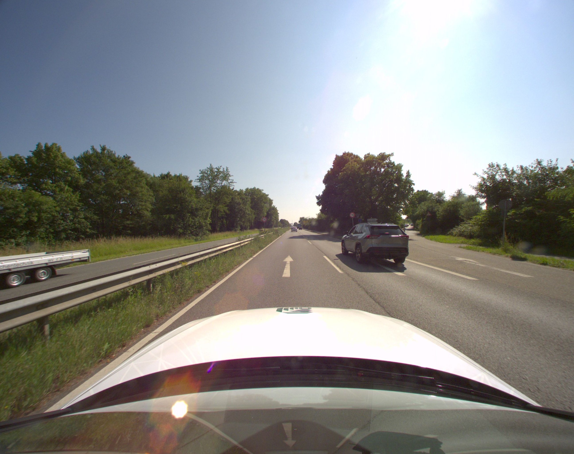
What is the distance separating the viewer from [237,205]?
184ft

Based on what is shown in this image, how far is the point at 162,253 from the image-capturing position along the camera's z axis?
16.9 metres

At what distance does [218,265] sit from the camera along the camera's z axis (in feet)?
24.2

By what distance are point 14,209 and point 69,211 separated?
5.58 metres

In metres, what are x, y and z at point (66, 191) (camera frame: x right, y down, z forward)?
(-24.48, -3.71, 23.41)

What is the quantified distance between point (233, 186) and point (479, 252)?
42.1 meters

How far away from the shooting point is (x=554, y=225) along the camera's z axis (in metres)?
13.4

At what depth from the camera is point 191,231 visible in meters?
30.6

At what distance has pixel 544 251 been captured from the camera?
12.8 m

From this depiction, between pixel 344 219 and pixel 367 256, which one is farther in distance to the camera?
pixel 344 219

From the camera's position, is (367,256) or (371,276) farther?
(367,256)

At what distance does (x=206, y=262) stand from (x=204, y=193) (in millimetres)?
39441

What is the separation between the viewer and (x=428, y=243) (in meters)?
20.0

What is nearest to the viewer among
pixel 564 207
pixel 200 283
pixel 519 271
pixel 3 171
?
pixel 200 283

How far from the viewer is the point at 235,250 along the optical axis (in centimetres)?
1050

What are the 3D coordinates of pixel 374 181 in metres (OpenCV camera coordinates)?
(13.58, -7.08, 34.89)

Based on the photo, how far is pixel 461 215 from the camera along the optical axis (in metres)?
31.5

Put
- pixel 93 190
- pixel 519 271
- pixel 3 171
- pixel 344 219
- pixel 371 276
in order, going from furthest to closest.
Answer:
pixel 344 219 > pixel 93 190 > pixel 3 171 > pixel 519 271 > pixel 371 276

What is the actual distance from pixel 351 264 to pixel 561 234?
44.0 feet

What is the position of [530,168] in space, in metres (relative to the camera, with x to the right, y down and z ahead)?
(17.30, -4.10, 15.54)

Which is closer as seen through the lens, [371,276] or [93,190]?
[371,276]

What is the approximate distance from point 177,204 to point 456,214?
138 ft

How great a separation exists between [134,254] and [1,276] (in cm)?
1087
